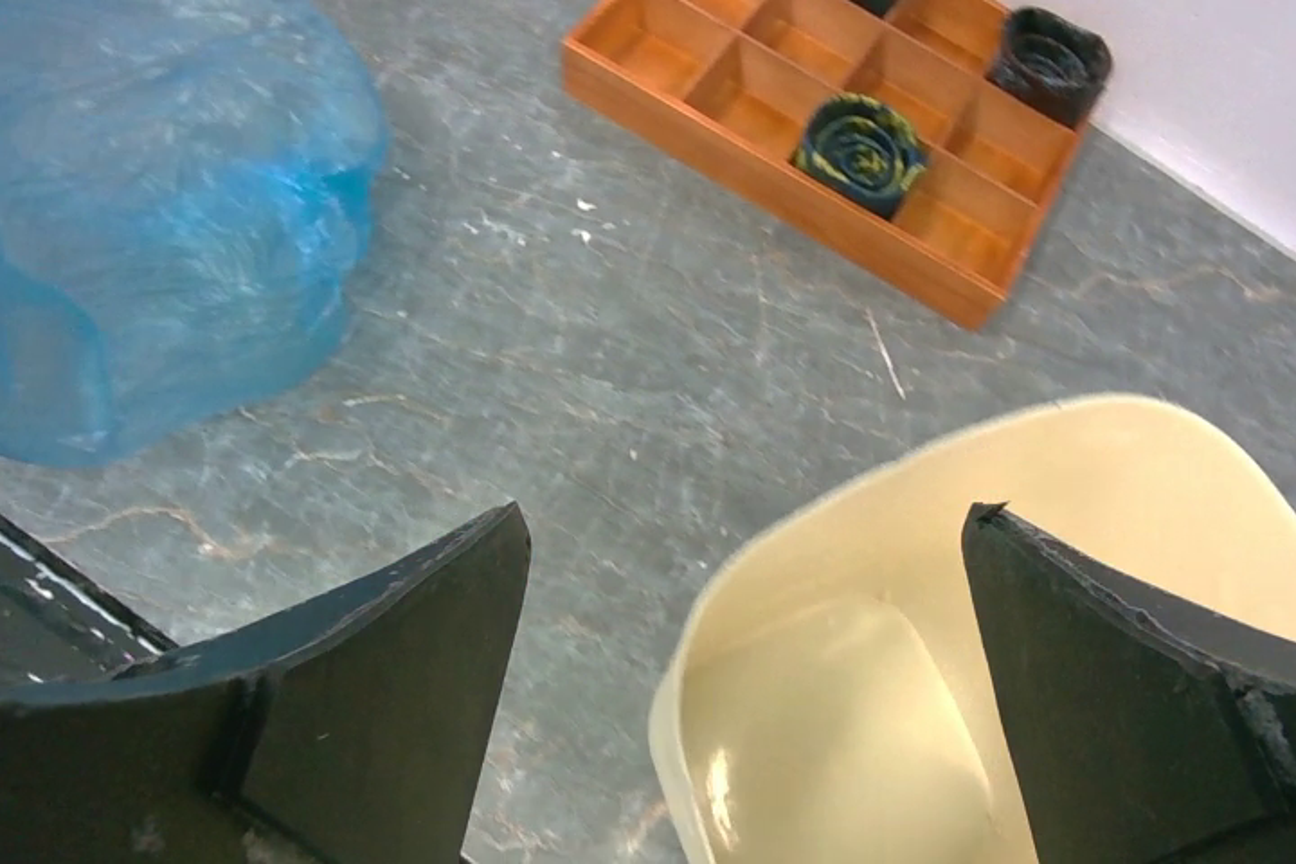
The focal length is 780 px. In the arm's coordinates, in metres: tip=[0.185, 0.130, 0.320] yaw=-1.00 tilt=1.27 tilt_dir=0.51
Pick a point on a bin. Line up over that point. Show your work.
Bin: pixel (839, 702)
Going straight down, the gripper lands at: (644, 665)
Error right in the image ≈ 0.110 m
Error up in the image ≈ -0.019 m
Image right, in the arm's axes = (cos(yaw), sin(yaw)) = (cos(-1.00), sin(-1.00)) = (0.540, -0.841)
Image up, in the arm's axes = (-sin(yaw), cos(yaw)) = (0.841, 0.540)
Move = error right × image right + error up × image up = 0.110 × (0.540, -0.841) + (-0.019) × (0.841, 0.540) = (0.043, -0.103) m
Target = tip + move = (0.185, 0.130) + (0.043, -0.103) = (0.228, 0.027) m
Distance to move = √(0.043² + (-0.103)²) = 0.112 m
Lined up before the move (within 0.02 m)? 0.112 ≥ 0.02, so no
